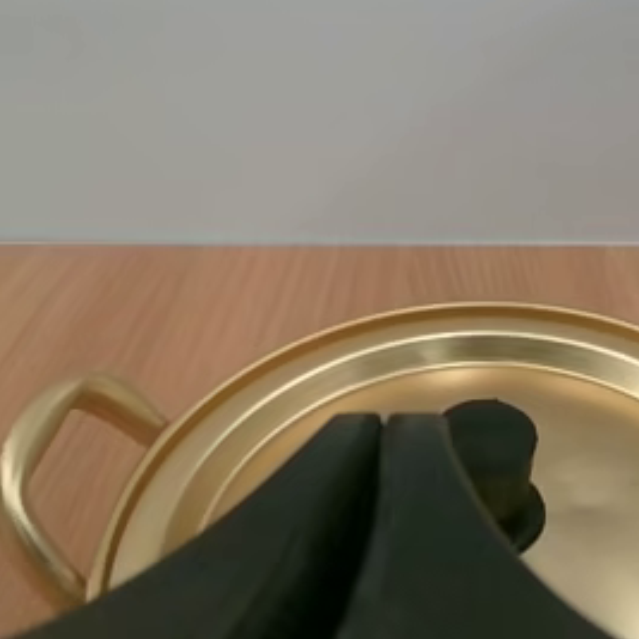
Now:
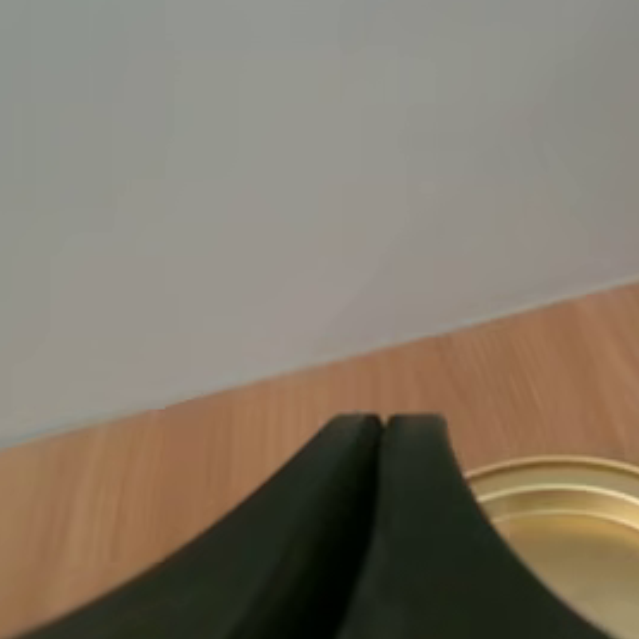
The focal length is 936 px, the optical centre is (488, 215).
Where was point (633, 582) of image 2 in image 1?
[635, 465]
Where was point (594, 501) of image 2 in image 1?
[605, 373]
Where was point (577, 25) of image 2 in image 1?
out of view
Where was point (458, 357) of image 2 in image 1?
[461, 267]
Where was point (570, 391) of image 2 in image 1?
hidden
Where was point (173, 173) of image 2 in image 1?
out of view
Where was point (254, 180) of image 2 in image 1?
out of view
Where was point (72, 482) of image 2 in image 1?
out of view
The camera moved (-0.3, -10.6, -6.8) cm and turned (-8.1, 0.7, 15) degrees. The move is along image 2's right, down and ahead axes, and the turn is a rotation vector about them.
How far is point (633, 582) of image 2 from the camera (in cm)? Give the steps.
Same point in image 1: (635, 465)
Lens distortion: small
Corrected for the turn = (635, 465) rotated by (8.1, -0.7, -15) degrees = (661, 285)
Disparity in y = 285 - 582 = -297 px
Pixels from centre = 285 - 215 = 70 px
Depth = (focal length * move down - pixels from centre * move ahead) / disparity = (936 * (-10.6) - 70 * (-6.8)) / (-297) = (-9921.6 - (-476)) / (-297) = -9445.6 / (-297) = 31.8 cm
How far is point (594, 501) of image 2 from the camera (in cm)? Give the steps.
Same point in image 1: (605, 373)
Lens distortion: small
Corrected for the turn = (605, 373) rotated by (8.1, -0.7, -15) degrees = (612, 207)
Disparity in y = 207 - 501 = -294 px
Pixels from centre = 207 - 215 = -8 px
Depth = (focal length * move down - pixels from centre * move ahead) / disparity = (936 * (-10.6) - (-8) * (-6.8)) / (-294) = (-9921.6 - 54.4) / (-294) = -9976 / (-294) = 33.9 cm
